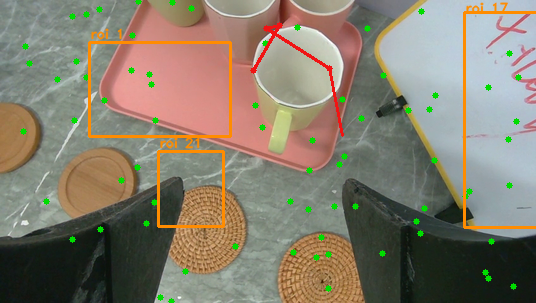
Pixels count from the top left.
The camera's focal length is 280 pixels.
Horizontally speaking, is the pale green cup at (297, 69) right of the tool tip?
yes
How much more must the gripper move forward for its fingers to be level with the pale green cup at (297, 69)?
about 189 millimetres
